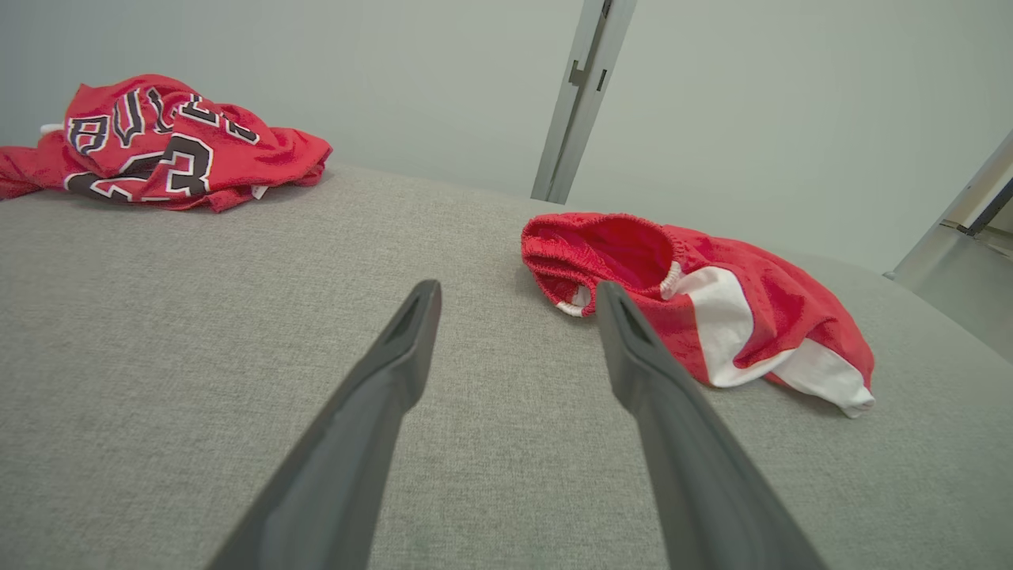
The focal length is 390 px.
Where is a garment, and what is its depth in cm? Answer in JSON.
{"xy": [747, 319], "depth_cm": 23.8}
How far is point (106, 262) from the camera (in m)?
0.228
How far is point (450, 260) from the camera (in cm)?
30.3
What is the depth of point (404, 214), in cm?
35.1
